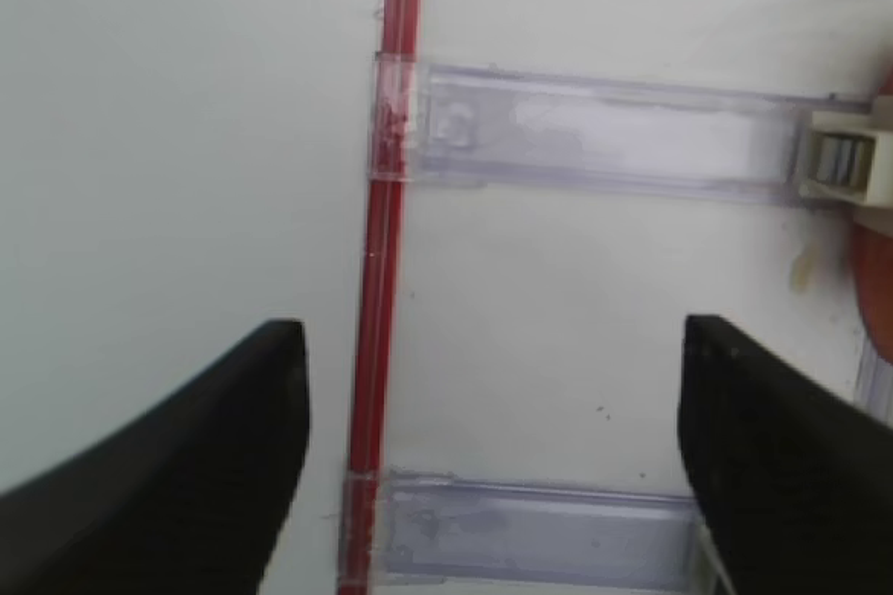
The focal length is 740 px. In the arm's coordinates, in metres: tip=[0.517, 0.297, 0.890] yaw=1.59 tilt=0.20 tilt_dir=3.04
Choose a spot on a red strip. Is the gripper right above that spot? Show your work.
Red strip: pixel (387, 229)
Where the gripper would land: (480, 217)
Gap right in the image ~ -0.030 m
Gap up in the image ~ -0.004 m
Image right, in the arm's axes = (cos(yaw), sin(yaw)) = (cos(1.59), sin(1.59)) = (-0.019, 1.000)
Image up, in the arm's axes = (-sin(yaw), cos(yaw)) = (-1.000, -0.019)
Move = gap right * image right + gap up * image up = -0.030 * (-0.019, 1.000) + (-0.004) * (-1.000, -0.019) = (0.005, -0.030) m
New position = tip + move = (0.517, 0.297) + (0.005, -0.030) = (0.522, 0.267) m
Distance to move = sqrt(0.005**2 + (-0.030)**2) = 0.030 m
Lined up (within 0.02 m)? 0.030 >= 0.02, so no
